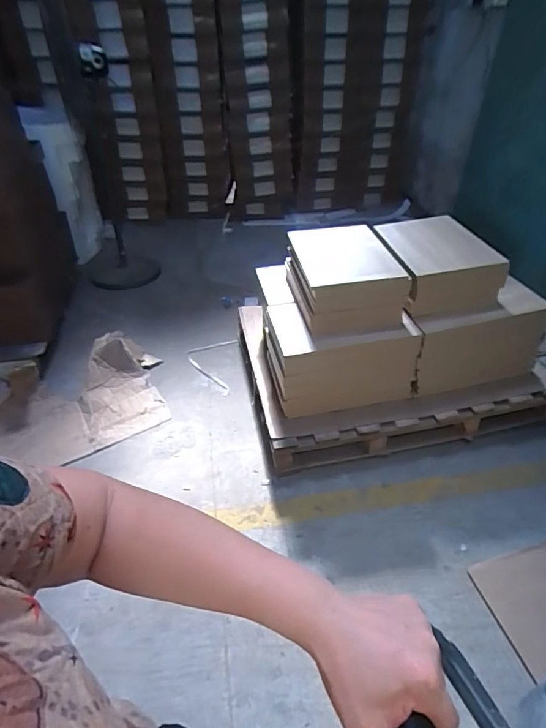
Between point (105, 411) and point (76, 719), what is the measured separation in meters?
1.899

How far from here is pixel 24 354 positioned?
6.986 feet

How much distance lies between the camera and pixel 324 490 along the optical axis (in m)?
1.635

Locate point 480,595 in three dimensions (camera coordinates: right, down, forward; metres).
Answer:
(0.643, 0.716, 1.276)

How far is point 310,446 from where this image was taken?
1587 mm

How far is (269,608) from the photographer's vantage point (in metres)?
0.303

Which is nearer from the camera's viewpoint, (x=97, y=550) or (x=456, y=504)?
(x=97, y=550)

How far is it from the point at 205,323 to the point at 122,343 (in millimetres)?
534

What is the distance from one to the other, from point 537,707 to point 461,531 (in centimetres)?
57.9

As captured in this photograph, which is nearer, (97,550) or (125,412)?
(97,550)

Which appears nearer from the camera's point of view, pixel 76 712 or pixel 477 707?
pixel 76 712

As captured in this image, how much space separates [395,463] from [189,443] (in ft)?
2.812

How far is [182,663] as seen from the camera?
1.164 m

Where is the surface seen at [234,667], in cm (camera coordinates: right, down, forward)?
(-10.6, 83.9, 115.4)

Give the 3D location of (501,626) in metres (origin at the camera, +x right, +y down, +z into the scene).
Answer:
(0.670, 0.770, 1.204)

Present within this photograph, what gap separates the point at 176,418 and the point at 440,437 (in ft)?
3.784

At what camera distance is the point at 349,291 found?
1.566 meters

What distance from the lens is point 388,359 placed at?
160.6 cm

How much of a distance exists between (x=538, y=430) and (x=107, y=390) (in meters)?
1.902

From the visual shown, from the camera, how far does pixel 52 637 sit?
0.217 meters

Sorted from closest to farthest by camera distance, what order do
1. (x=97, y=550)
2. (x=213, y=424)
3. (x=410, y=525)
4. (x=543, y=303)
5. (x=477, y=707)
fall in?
(x=97, y=550), (x=477, y=707), (x=410, y=525), (x=543, y=303), (x=213, y=424)

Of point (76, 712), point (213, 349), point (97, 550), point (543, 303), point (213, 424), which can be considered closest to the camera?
point (76, 712)

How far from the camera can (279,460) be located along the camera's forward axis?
1.688 meters
